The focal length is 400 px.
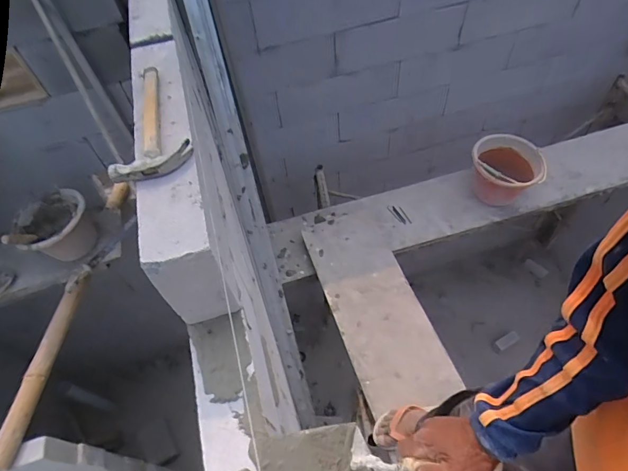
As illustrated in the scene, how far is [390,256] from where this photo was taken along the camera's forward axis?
166.8 centimetres

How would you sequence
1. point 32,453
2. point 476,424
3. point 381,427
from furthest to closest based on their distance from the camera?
point 32,453 > point 381,427 > point 476,424

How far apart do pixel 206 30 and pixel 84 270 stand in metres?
1.13

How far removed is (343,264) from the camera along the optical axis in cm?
159.1

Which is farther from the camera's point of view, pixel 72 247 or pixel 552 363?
pixel 72 247

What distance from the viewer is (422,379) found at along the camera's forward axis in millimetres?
1310

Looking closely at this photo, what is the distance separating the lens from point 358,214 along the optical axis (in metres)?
1.74

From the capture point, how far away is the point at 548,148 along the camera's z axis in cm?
184.6

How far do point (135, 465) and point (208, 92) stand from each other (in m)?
2.01

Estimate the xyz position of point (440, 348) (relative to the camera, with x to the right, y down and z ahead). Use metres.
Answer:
(0.440, 0.394, 1.380)

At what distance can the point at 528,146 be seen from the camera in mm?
1757

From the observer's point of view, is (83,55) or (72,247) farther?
(72,247)

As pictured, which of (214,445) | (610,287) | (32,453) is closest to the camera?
(610,287)

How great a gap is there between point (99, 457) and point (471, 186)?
207.5 cm

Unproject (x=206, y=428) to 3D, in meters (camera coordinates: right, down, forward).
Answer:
(-0.164, 0.296, 0.608)

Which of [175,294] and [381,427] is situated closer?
[175,294]

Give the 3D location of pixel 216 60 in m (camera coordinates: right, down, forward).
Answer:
(-0.316, -0.566, 1.281)

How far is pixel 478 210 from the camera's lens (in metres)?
1.82

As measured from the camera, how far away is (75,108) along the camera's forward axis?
161.5cm

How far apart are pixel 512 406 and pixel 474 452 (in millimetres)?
69

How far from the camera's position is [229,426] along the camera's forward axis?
0.61m

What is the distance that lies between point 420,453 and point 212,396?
33.1 cm

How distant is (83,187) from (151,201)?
1591 mm
